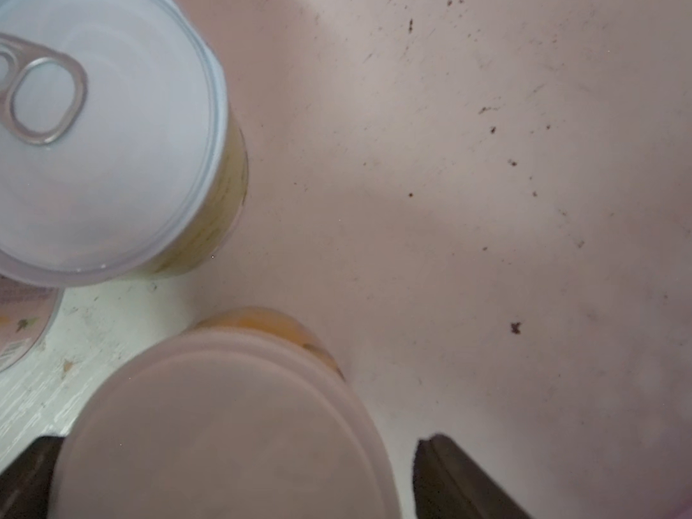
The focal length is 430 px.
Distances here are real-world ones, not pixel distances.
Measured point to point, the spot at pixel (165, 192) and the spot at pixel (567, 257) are 140 mm apart.
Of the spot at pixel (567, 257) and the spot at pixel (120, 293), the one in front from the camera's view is the spot at pixel (120, 293).
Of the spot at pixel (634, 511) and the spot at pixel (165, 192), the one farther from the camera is the spot at pixel (634, 511).
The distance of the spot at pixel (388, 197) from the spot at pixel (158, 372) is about 106 mm.
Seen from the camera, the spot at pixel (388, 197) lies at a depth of 162 mm.
